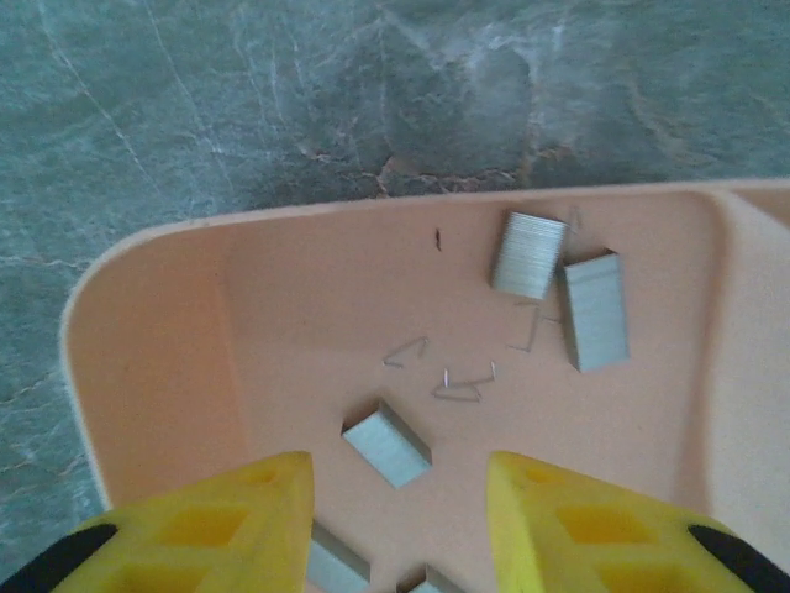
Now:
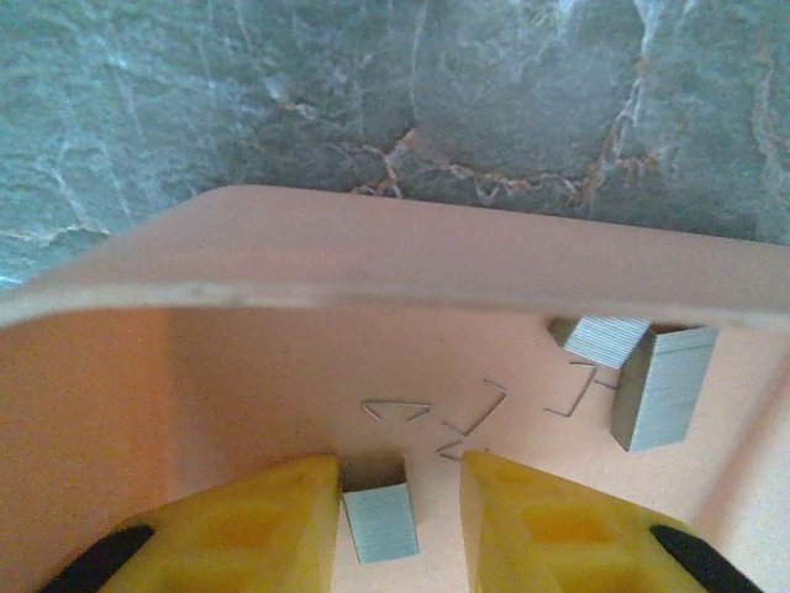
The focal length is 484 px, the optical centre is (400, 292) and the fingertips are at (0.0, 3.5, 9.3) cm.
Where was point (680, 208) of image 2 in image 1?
[599, 178]
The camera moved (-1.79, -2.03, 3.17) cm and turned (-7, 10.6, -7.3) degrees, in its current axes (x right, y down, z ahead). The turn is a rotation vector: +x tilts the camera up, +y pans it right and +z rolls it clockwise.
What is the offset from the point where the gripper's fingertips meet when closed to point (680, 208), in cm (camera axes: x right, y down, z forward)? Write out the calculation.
In image 1: (599, 178)
Lens distortion: small
With the camera's turn undone = (599, 178) rotated by (7, -10.6, 7.3) degrees = (521, 143)
Parallax in x = 521 - 680 = -159 px
Pixels from centre = 521 - 400 = 121 px
Depth = (focal length × move right - pixels from centre × move ahead) / parallax = (484 × (-1.79) - 121 × 3.17) / (-159) = (-866.36 - 383.57) / (-159) = -1249.93 / (-159) = 7.9 cm
Right of the camera = (x - centre x) × depth / focal length = (680 - 400) × 7.9 / 484 = 4.6 cm
Down from the camera = (y - centre y) × depth / focal length = (208 - 292) × 7.9 / 484 = -1.4 cm
Offset = (right, down, depth) - fingertips = (4.6, -1.4, 7.9) - (0.0, 3.5, 9.3) = (4.6, -4.9, -1.4) cm
Between the fingers? no
